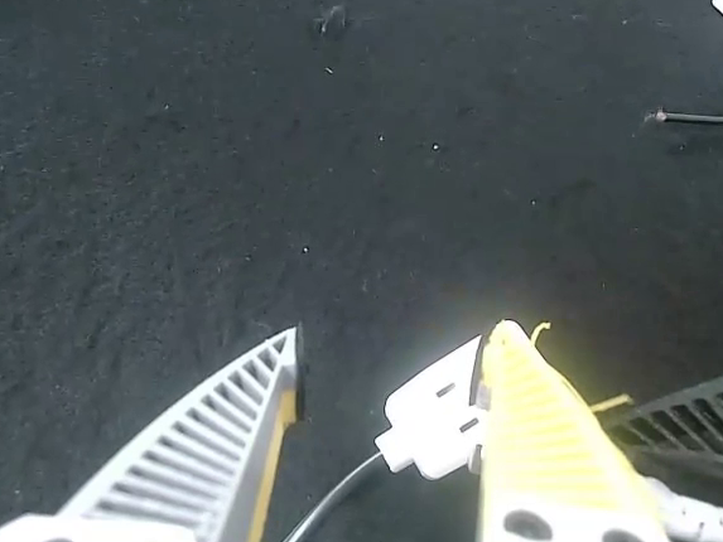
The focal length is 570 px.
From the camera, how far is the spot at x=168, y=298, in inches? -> 8.6 inches
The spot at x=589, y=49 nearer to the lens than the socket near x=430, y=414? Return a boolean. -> False
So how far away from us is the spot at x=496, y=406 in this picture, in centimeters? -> 10.3 centimeters
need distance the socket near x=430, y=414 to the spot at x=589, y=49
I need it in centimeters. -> 20.9 centimeters
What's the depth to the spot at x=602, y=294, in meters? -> 0.218 meters
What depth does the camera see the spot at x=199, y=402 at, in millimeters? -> 102 millimeters
